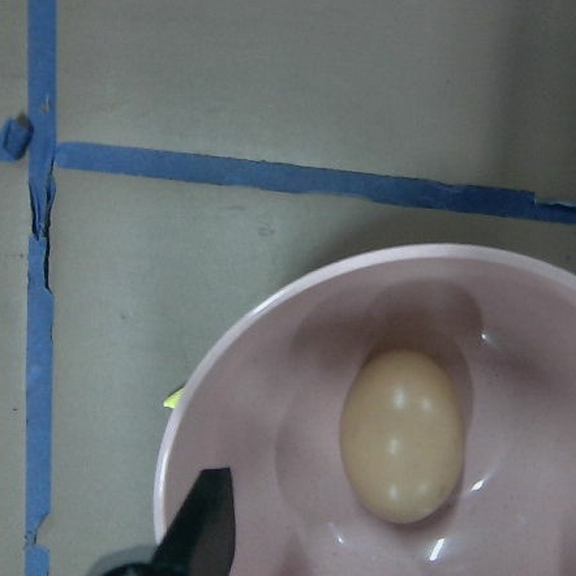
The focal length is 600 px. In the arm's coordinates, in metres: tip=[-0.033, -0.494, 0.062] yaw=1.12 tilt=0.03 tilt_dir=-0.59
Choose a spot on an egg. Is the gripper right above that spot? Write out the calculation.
Egg: at (402, 425)
Where the gripper would land: (405, 431)
Gap right in the picture ≈ -0.002 m
Gap up in the picture ≈ 0.001 m
Picture right, in the arm's axes = (cos(yaw), sin(yaw)) = (cos(1.12), sin(1.12)) = (0.436, 0.900)
Picture up, in the arm's axes = (-sin(yaw), cos(yaw)) = (-0.900, 0.436)
Move = gap right · picture right + gap up · picture up = -0.002 · (0.436, 0.900) + 0.001 · (-0.900, 0.436) = (-0.002, -0.001) m
Goal = tip + move = (-0.033, -0.494) + (-0.002, -0.001) = (-0.035, -0.495) m
Length of the move = √((-0.002)² + (-0.001)²) = 0.002 m
Lined up (within 0.02 m)? 0.002 < 0.02, so yes
